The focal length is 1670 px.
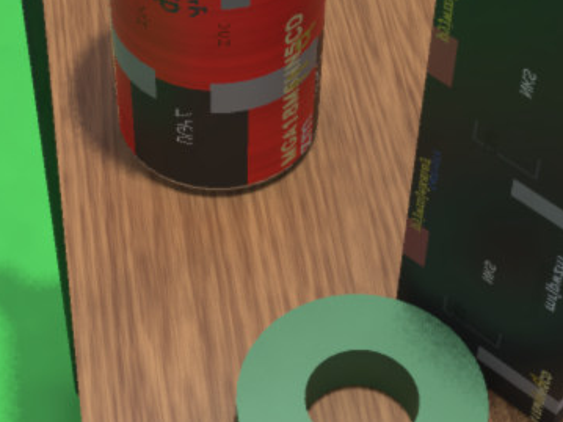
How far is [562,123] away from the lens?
15.43 inches

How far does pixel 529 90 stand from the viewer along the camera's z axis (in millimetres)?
393

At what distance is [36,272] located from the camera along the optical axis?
2.826ft

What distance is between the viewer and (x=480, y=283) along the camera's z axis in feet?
1.505

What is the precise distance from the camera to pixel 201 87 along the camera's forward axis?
1.607 ft

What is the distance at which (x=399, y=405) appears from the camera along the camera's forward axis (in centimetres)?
48.7

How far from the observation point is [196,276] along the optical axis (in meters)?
0.513

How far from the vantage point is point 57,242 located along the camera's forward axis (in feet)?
2.350

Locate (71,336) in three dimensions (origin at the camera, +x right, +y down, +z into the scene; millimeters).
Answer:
(-98, 58, 774)

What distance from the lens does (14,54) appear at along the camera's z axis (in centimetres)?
95.4
